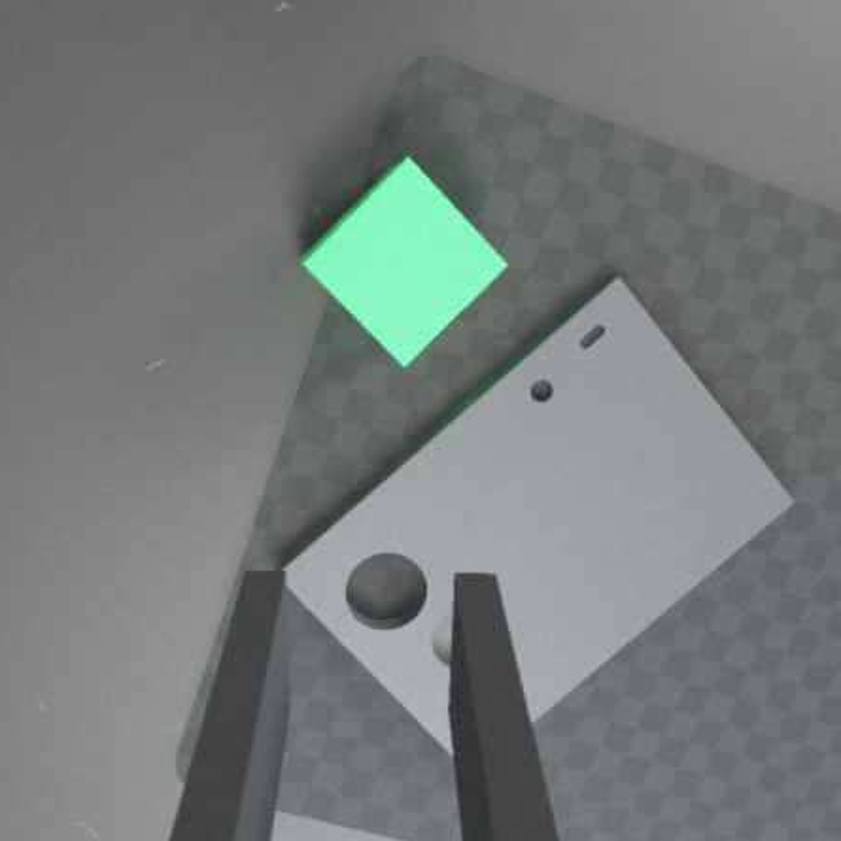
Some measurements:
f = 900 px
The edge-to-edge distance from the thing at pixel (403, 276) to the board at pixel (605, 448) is 34 mm.
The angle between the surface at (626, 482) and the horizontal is 0°.
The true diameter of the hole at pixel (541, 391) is 8 mm.
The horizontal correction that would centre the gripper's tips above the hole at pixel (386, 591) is 83 mm.
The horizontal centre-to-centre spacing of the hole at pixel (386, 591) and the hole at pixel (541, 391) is 95 mm.
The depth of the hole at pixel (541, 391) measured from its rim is 6 mm.
